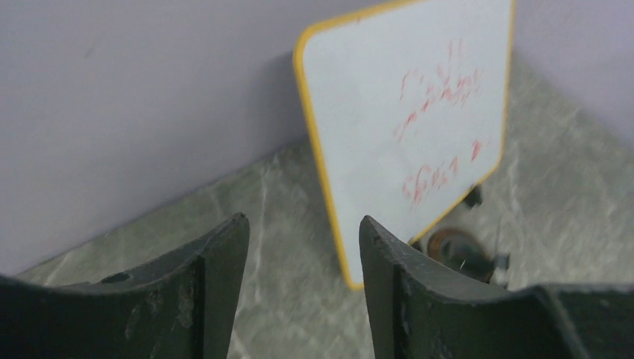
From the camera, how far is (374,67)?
11.14 inches

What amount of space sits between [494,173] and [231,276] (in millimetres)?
539

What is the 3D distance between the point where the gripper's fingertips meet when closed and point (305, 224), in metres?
0.272

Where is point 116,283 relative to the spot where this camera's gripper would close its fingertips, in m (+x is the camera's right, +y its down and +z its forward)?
(-0.038, 0.005, -0.078)

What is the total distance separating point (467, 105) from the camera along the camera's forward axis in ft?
1.327

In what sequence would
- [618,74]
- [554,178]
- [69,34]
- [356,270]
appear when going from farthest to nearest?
[618,74], [554,178], [356,270], [69,34]

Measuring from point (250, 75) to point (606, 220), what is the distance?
2.053 feet

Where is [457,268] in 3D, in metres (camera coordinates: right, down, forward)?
(0.186, 0.115, 0.422)

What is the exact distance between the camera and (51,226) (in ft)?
1.027

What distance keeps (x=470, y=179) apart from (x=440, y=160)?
3.95 inches

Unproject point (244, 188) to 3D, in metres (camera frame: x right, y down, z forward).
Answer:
(-0.094, 0.009, 0.424)

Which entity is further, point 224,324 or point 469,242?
point 469,242

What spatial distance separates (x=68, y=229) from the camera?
1.085 feet

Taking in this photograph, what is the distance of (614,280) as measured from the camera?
48.3 centimetres

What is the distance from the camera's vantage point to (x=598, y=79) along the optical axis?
0.699m

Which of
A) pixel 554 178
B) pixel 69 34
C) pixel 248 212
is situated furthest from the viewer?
pixel 554 178

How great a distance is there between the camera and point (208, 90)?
303 mm

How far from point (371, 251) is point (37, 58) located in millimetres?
230

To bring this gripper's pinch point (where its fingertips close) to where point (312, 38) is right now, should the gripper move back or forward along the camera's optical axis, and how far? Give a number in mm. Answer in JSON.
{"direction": "forward", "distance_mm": 86}

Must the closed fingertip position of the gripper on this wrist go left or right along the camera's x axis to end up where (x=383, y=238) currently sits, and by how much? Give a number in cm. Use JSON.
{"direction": "right", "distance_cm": 2.9}

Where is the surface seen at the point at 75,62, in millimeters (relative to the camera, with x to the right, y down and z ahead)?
(-159, -79, 211)

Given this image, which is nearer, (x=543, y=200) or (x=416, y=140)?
(x=416, y=140)

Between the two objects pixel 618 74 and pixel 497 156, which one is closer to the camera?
pixel 497 156

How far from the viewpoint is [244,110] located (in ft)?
1.176

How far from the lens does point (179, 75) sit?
26.9 centimetres

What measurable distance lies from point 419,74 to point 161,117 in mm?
253

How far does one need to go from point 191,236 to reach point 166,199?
2.35 inches
